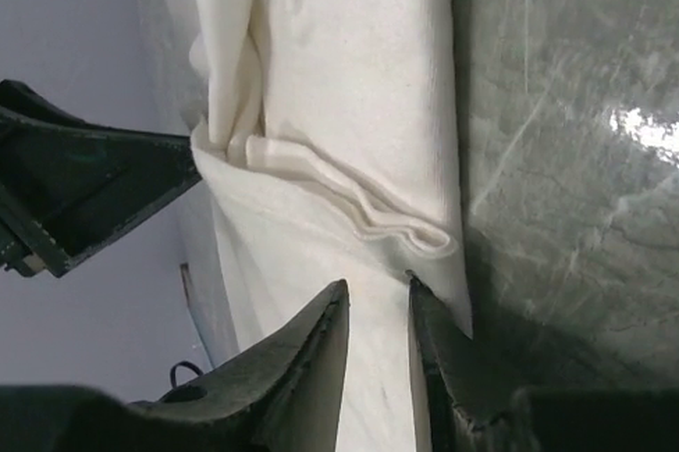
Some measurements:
Is the cream-white cloth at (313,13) located at the right of the gripper, in this picture? Reply YES or NO. NO
From where this photo was taken, how far away is the cream-white cloth? 6.2 inches
